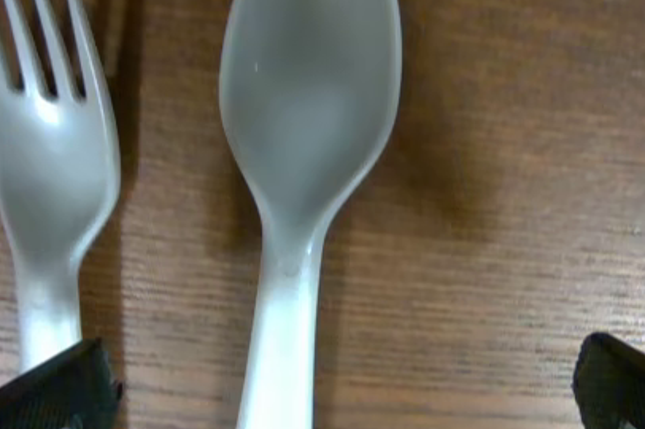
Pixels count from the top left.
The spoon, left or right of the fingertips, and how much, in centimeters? Left 0.7 centimetres
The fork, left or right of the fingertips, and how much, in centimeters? Left 5.9 centimetres
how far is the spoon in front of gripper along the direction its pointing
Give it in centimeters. Approx. 2.6 centimetres
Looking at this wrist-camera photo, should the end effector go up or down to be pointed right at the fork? Up
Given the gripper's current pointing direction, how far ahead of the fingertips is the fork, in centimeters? Approx. 2.5 centimetres
